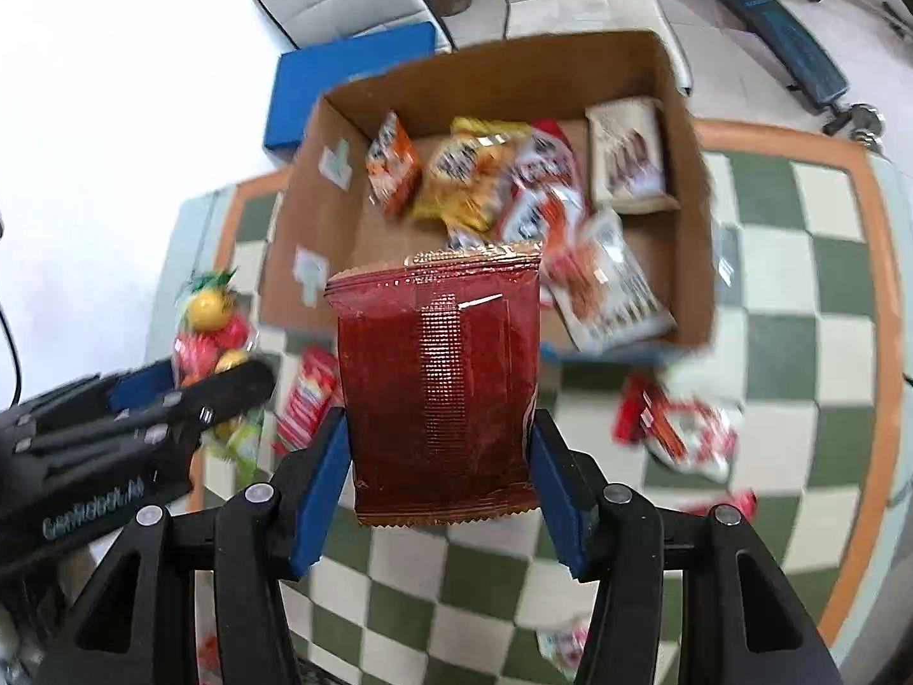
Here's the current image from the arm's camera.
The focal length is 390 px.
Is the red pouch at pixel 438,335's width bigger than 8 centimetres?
No

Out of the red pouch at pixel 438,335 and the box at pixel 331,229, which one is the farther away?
The box

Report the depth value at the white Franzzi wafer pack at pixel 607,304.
26.1 centimetres

